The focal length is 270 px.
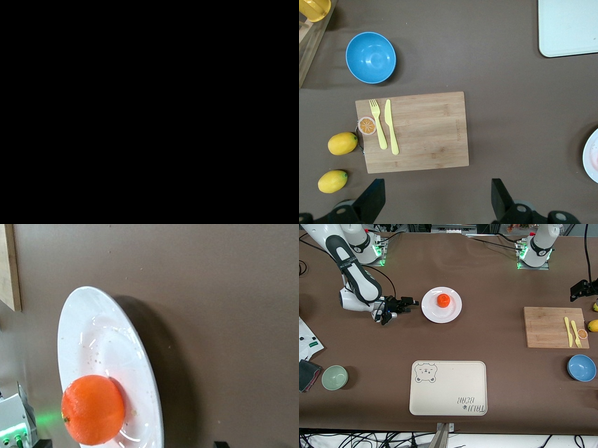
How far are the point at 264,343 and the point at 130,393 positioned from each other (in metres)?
0.16

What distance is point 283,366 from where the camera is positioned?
0.500ft

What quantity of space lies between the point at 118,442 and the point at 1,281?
1.989 feet

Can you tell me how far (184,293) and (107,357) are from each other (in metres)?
0.14

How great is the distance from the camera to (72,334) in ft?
1.10

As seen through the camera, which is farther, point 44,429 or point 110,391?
point 44,429

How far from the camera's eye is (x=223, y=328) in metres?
0.18

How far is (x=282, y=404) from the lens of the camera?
0.15 m

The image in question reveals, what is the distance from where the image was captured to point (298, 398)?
0.483ft

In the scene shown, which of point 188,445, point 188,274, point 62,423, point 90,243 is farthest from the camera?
point 62,423

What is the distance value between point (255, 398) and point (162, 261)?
12.7cm

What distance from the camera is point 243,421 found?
0.18 meters

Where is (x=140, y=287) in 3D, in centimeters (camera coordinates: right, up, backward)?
(-0.8, 4.4, -25.3)

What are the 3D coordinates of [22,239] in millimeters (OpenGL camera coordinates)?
(-256, 195, -557)

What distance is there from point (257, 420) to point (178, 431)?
8.5cm

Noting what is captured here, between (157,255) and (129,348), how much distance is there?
0.09m

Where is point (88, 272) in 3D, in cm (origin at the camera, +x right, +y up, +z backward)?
(-7.3, 7.6, -33.4)

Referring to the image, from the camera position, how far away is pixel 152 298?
0.24 meters

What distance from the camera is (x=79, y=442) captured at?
278mm

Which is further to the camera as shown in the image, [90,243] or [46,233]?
[46,233]

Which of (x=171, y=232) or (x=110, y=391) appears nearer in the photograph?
(x=171, y=232)

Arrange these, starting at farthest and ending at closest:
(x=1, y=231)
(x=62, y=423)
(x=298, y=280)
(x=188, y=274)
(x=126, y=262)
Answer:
(x=1, y=231) → (x=62, y=423) → (x=126, y=262) → (x=188, y=274) → (x=298, y=280)

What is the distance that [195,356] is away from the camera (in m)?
0.21
